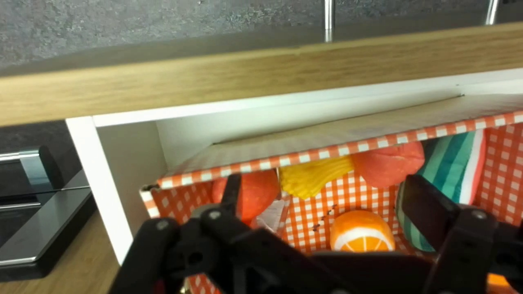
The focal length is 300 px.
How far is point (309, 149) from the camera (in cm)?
16.2
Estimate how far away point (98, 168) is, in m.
0.167
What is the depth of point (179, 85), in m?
0.109
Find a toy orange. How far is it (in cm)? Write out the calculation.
Position in the image: (361, 228)
Endpoints: (330, 231), (391, 231)
Span in the image = 391 - 330 = 61 px
Physical span ≈ 5.3 cm
Distance from the camera = focal length * physical span / span in the image = 300 * 5.3 / 61 = 26.1 cm
